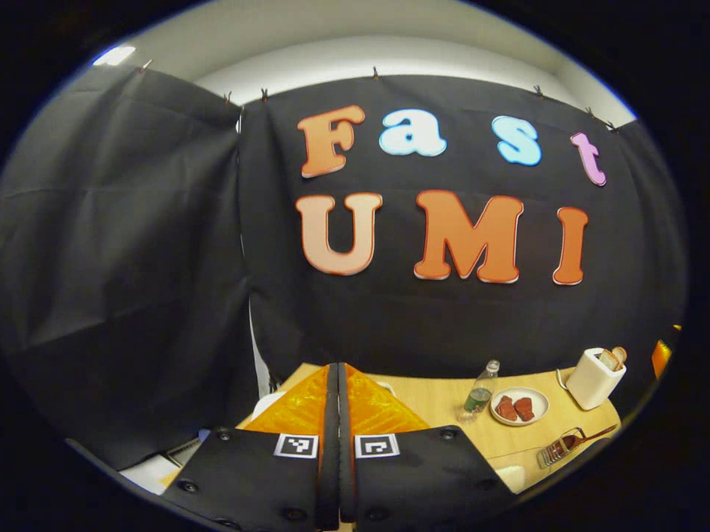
> Camera-to-spot at pixel (263, 253) range? No need to be exact. Use a full sentence.
The distance from the camera to the spot at pixel (263, 253) is 983 mm.
> How big is the depth gap between the spot at pixel (273, 128) and the spot at pixel (191, 336)? No need to be exact. Use a full sentence.
How much farther the spot at pixel (273, 128) is than the spot at pixel (191, 336) from the camera: 219 mm.
> Estimate the camera's range to the spot at pixel (268, 189). No need to be exact. Use a full sentence.
The spot at pixel (268, 189) sits 940 mm from the camera.
> Tell me the distance from the camera to the spot at pixel (328, 221). No need to be exact. Use a full sentence.
The camera sees the spot at pixel (328, 221) at a depth of 833 mm.
> The spot at pixel (219, 119) is how far from the camera? No need to be exact. Use a full sentence.
The scene depth at the spot at pixel (219, 119) is 778 mm.
> How distant is the spot at pixel (268, 189) from the spot at pixel (219, 119)? No need to be exact. Use a full sentence.
distance from the spot at pixel (219, 119) to the spot at pixel (268, 189) is roughly 515 mm
> depth of the spot at pixel (328, 230)
No need to be exact. Use a full sentence.
The spot at pixel (328, 230) is at a depth of 837 mm.
